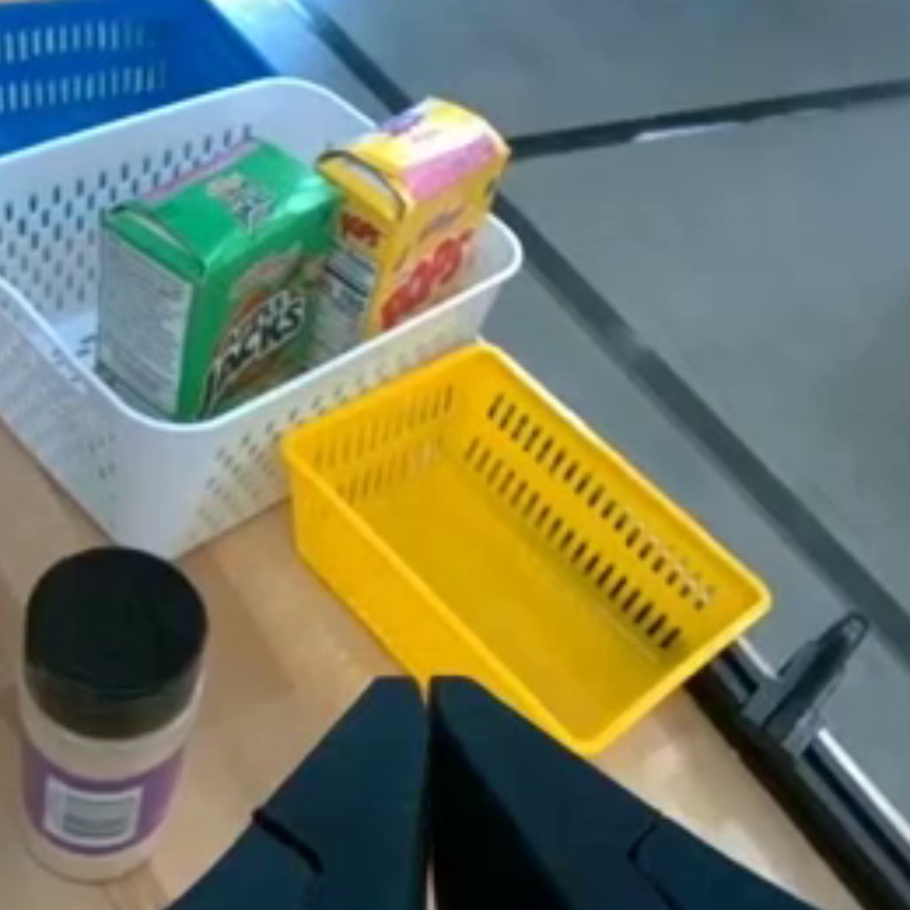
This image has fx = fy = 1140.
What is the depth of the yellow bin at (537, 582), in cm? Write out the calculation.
Physical size ≈ 16.1 cm
Edges: (342, 407), (662, 694)
Size in pixels = √((662 - 342)² + (694 - 407)²) = 430 px
Depth = focal length × physical size / size in pixels = 1140 × 16.1 / 430 = 42.7 cm
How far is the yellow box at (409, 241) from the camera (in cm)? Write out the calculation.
Physical size ≈ 7.3 cm
Edges: (407, 316), (414, 106)
Size in pixels = √((414 - 407)² + (316 - 106)²) = 210 px
Depth = focal length × physical size / size in pixels = 1140 × 7.3 / 210 = 39.6 cm
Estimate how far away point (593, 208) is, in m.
2.13
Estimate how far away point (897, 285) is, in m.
2.19
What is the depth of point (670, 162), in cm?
229.8
